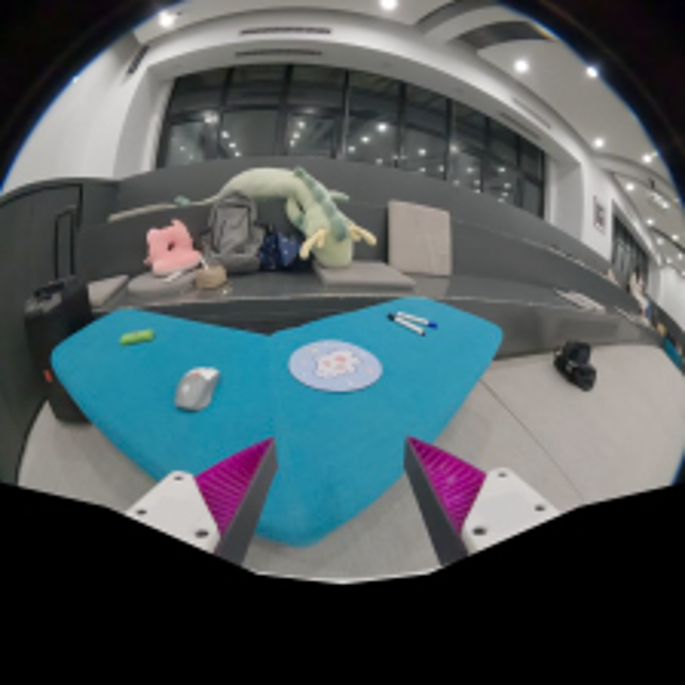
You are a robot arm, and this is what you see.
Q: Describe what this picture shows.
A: A two-jawed gripper faces blue padded seats holding a computer mouse, a round pad, markers and a small green object, with bags, cushions and plush toys on a dark bench behind.
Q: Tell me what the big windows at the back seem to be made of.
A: Glass panes in dark frames
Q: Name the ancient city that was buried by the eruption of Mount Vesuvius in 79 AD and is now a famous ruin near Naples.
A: The city was Pompeii.
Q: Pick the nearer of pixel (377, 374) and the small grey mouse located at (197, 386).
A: the small grey mouse located at (197, 386)
